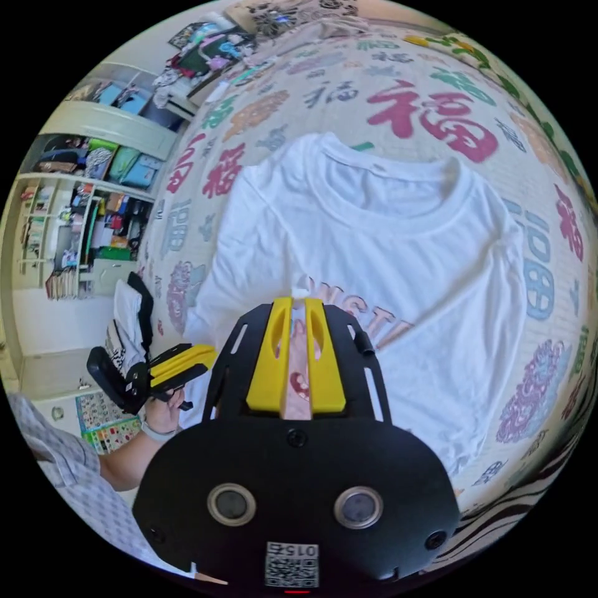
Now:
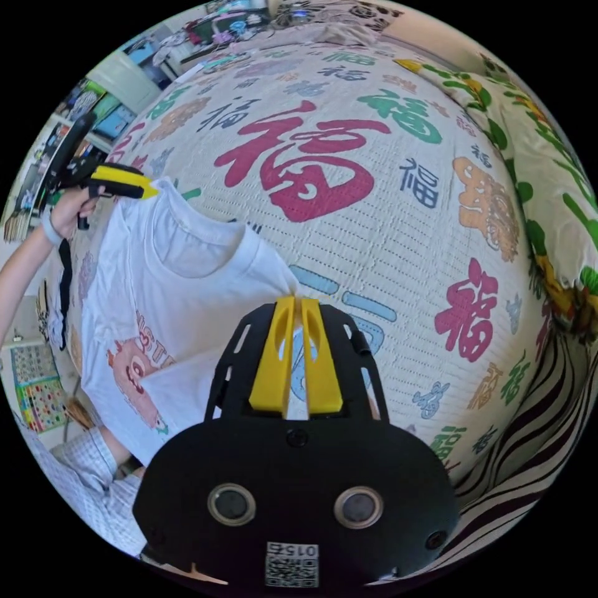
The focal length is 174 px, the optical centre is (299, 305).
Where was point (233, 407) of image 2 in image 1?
on the gripper
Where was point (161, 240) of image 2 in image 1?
[345, 190]
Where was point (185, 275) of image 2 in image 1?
[404, 216]
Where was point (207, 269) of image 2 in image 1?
[430, 205]
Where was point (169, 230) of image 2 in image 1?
[354, 179]
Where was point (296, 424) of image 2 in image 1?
on the gripper
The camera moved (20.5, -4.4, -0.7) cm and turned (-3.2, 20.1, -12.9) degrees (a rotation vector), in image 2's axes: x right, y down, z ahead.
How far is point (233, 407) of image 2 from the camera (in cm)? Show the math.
In image 1: it moves with the camera, so can't triangulate
Depth ≈ 5.7 cm
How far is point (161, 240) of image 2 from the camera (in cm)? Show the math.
In image 1: (345, 190)
Lens distortion: too large to triangulate
Depth ≈ 18.3 cm
